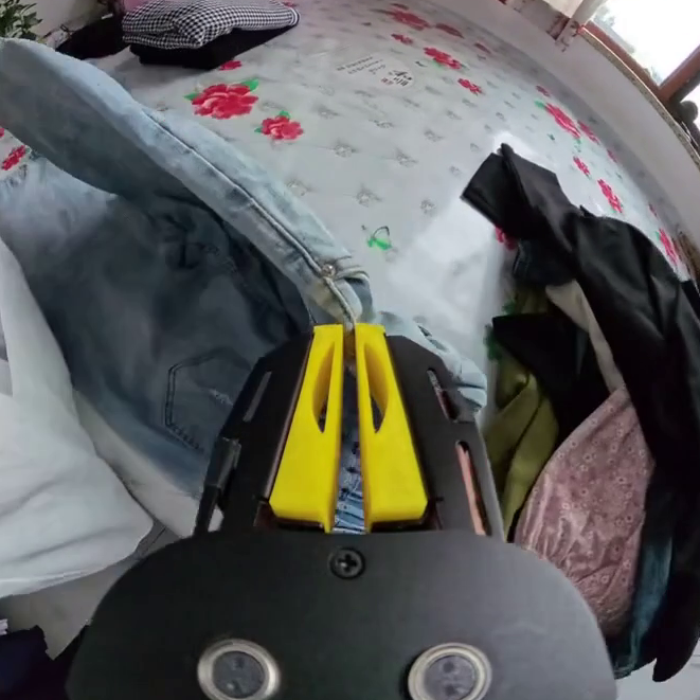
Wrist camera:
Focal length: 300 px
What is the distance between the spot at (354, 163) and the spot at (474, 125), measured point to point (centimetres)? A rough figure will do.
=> Roughly 34 cm
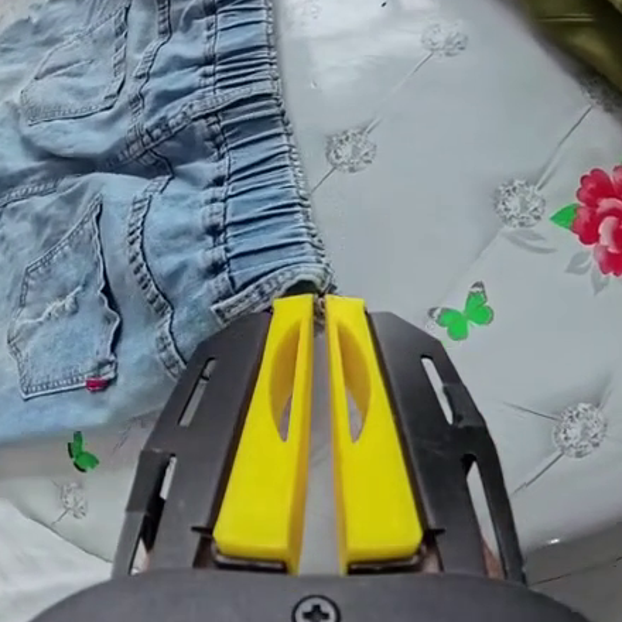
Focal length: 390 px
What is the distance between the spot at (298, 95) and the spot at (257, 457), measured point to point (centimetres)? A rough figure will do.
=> Roughly 21 cm
